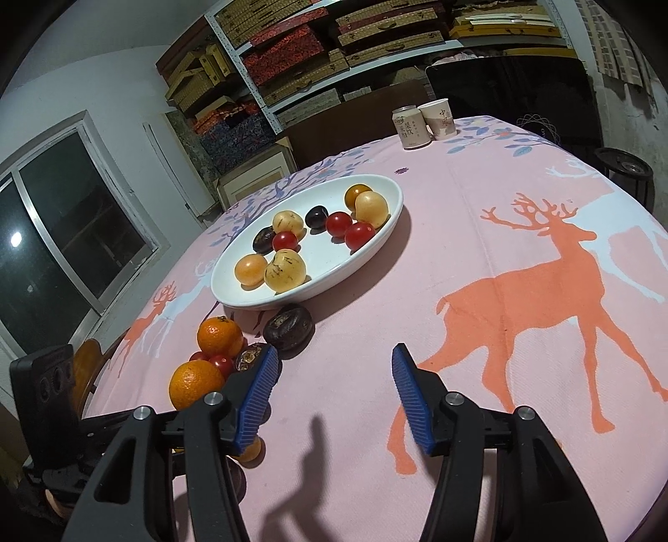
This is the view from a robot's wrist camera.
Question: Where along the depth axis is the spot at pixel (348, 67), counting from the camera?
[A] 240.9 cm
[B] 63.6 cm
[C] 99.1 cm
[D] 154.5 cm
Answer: C

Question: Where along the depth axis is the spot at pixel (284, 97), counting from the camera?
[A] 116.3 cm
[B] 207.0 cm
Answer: A

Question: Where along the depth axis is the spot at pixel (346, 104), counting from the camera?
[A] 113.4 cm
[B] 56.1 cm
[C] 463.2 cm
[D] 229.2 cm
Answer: A

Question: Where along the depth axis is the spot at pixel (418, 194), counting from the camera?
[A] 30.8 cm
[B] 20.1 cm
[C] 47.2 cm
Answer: A

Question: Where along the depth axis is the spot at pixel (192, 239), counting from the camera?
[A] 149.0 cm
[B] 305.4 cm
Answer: A

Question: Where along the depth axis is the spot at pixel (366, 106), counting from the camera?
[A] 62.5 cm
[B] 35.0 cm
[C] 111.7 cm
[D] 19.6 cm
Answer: C

